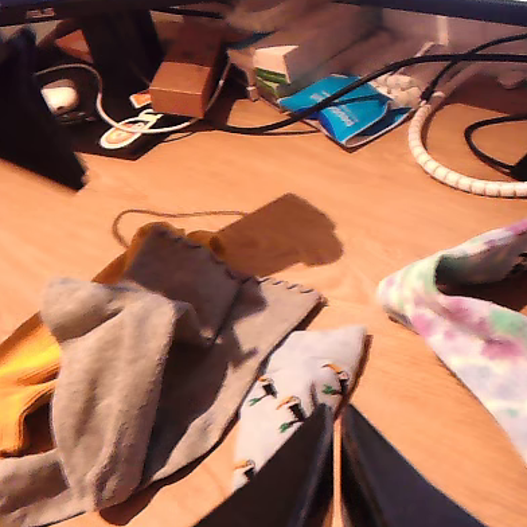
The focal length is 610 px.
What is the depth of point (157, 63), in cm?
70.3
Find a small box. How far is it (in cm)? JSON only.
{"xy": [187, 70], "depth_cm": 64.1}
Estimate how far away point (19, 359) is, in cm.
39.5
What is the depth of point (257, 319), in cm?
41.4
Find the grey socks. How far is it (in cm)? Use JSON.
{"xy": [143, 359], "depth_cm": 34.2}
